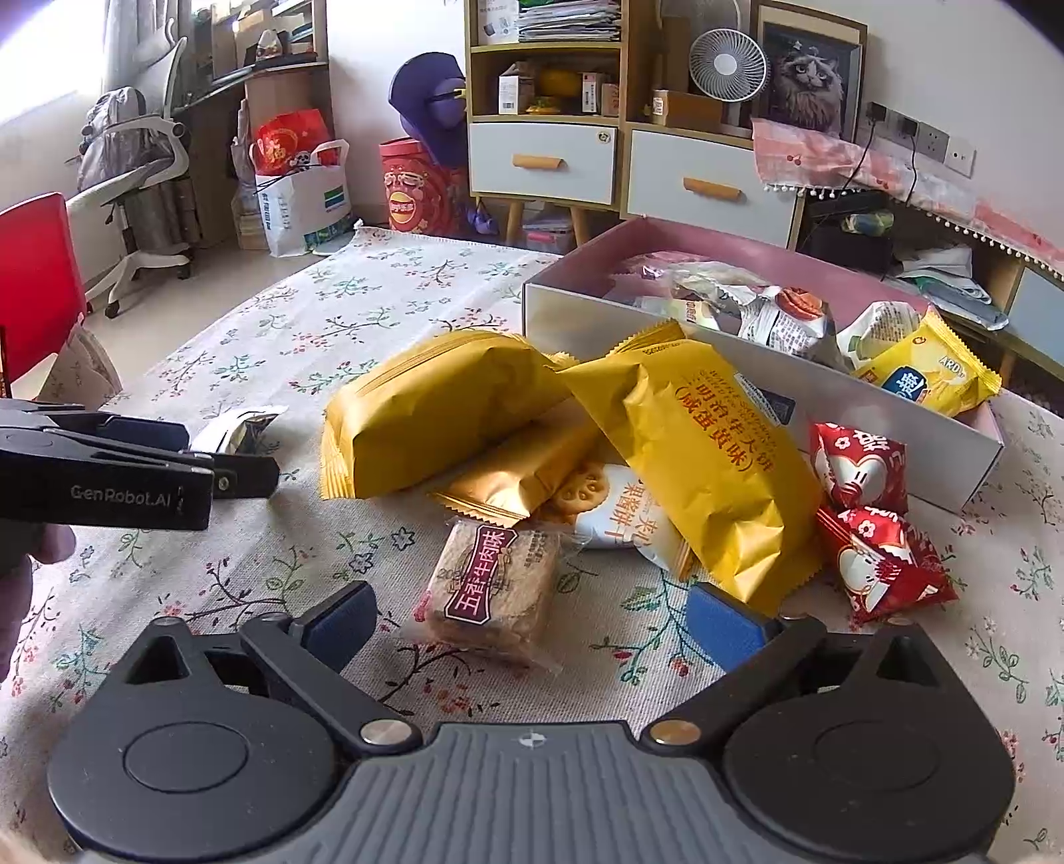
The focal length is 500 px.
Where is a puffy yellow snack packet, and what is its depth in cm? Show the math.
Location: (459, 391)
Edge pixels: (320, 462), (539, 352)
Size in the image = sqrt((539 - 320)^2 + (462 - 352)^2) = 245 px
Physical size ≈ 10.0 cm
Depth = focal length * physical size / size in the image = 500 * 10.0 / 245 = 20.4 cm
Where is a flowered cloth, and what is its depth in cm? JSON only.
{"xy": [323, 325], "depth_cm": 31.4}
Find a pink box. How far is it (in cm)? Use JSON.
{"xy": [566, 313], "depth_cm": 22.8}
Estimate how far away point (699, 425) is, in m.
0.147
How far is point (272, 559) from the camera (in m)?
0.170
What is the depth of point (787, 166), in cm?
73.7
